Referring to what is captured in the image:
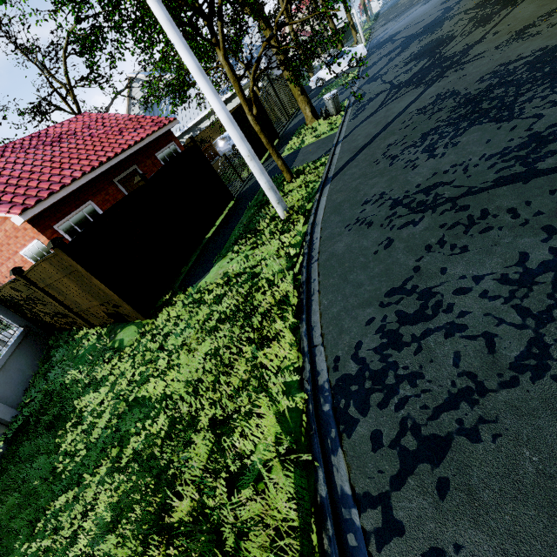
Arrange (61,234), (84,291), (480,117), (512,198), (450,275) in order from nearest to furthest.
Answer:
(450,275), (512,198), (480,117), (84,291), (61,234)

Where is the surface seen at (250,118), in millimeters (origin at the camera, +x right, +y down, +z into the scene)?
(-810, -4574, 7977)

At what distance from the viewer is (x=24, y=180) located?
35.6ft

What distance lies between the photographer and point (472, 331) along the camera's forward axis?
2.81 m

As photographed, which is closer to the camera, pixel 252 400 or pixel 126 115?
pixel 252 400

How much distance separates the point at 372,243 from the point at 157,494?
4600 mm

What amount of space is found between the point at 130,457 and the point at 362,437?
345 cm

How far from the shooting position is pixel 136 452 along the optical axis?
4059mm

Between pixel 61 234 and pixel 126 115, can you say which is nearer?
pixel 61 234

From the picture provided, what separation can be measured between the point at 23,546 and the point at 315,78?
27.4 m

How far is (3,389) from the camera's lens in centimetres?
720

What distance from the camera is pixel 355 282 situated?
167 inches

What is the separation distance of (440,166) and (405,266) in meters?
2.67

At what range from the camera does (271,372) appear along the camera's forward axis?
3.88 meters

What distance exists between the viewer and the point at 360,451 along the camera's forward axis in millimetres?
2596

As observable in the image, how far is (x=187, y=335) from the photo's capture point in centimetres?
562

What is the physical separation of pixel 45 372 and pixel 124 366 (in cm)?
384

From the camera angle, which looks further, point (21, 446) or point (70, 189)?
point (70, 189)

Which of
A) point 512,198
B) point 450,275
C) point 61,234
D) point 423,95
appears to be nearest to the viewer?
point 450,275

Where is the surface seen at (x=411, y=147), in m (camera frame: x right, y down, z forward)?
(3.08, -3.04, 6.47)

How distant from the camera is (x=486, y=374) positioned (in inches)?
97.6

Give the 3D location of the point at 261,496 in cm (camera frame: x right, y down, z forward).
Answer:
(-16, 202, 258)

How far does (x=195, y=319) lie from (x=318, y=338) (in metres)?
3.25
